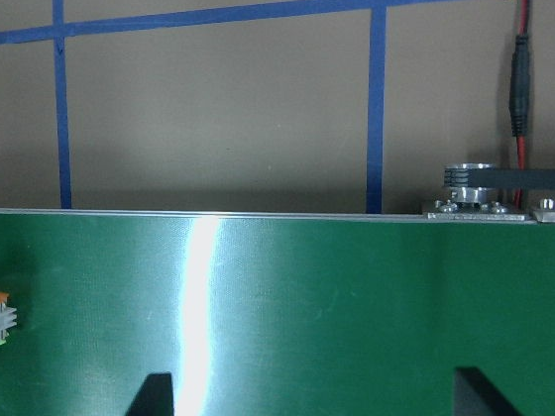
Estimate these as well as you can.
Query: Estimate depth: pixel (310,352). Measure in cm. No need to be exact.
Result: Pixel (310,352) sits about 25 centimeters away.
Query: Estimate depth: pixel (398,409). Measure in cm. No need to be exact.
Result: Pixel (398,409) sits about 24 centimeters away.
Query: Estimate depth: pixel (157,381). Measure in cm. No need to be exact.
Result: Pixel (157,381) sits about 14 centimeters away.
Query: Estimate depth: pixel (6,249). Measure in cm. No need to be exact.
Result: Pixel (6,249) sits about 30 centimeters away.
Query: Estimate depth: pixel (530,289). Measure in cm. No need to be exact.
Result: Pixel (530,289) sits about 22 centimeters away.
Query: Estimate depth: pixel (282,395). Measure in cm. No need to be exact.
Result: Pixel (282,395) sits about 26 centimeters away.
